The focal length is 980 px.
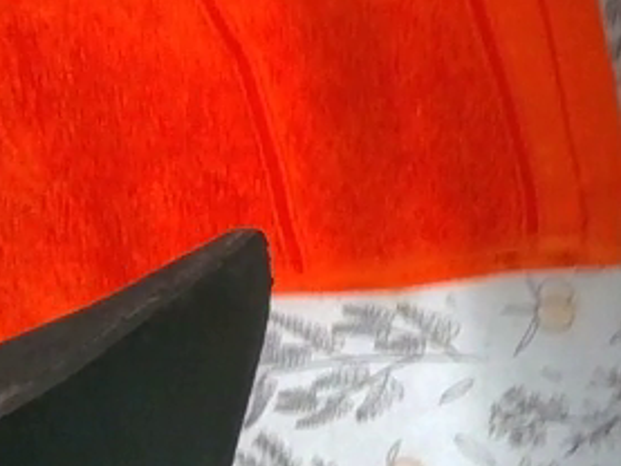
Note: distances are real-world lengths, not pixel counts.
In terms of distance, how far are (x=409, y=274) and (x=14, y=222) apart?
0.389 ft

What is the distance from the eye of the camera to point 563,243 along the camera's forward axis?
26.0 centimetres

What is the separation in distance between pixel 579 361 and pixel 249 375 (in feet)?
0.506

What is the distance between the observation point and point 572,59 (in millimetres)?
239

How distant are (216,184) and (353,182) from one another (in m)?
0.041

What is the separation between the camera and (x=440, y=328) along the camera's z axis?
0.939 ft

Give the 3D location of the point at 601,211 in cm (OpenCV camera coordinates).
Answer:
(7.7, -0.5, 25.1)

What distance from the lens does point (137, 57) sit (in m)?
0.294

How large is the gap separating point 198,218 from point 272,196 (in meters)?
0.024

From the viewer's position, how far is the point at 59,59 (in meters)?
0.302

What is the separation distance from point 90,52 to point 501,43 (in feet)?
0.401

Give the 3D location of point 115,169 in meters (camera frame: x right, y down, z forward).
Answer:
(-0.054, -0.019, 0.304)

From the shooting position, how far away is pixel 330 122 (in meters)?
0.278

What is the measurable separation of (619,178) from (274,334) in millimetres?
114

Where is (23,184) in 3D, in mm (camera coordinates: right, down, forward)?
(-81, -15, 313)

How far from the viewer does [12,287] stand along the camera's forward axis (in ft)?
1.050

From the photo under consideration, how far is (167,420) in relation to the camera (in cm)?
11.9

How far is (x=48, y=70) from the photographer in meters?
0.304
